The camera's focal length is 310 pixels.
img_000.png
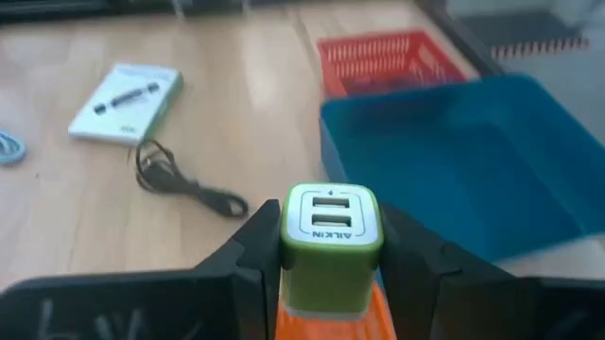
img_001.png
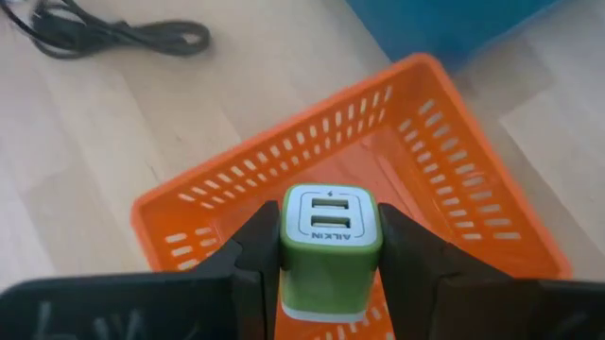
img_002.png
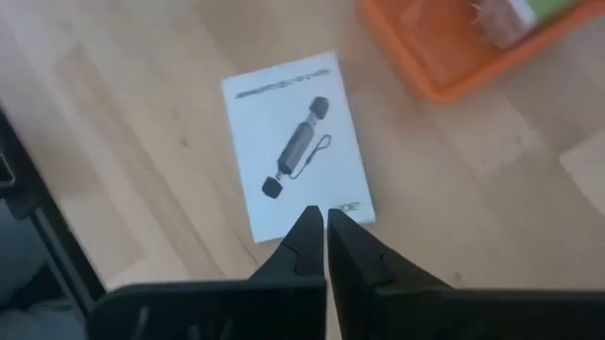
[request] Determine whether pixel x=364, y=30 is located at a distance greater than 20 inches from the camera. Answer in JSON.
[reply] {"result": false}
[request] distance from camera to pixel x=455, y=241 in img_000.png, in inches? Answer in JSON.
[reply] {"result_in": 11.6}
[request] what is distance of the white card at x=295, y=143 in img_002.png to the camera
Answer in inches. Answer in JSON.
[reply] {"result_in": 8.1}
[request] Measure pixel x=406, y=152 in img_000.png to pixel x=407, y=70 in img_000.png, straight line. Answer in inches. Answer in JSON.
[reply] {"result_in": 5.8}
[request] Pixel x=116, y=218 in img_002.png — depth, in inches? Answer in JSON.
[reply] {"result_in": 9.7}
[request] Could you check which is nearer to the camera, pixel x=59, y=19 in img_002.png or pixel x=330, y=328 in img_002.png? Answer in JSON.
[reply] {"result": "pixel x=330, y=328 in img_002.png"}
